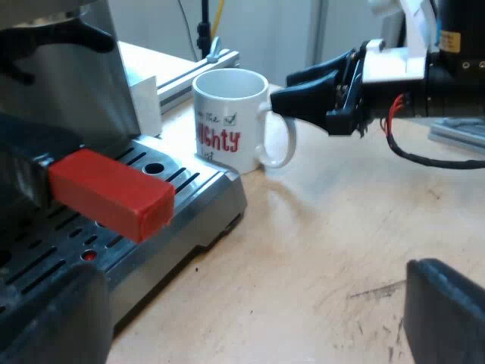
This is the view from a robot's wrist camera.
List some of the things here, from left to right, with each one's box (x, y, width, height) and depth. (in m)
silver espresso machine: [0, 0, 246, 362], 0.367 m
red block: [48, 149, 127, 94], 0.162 m

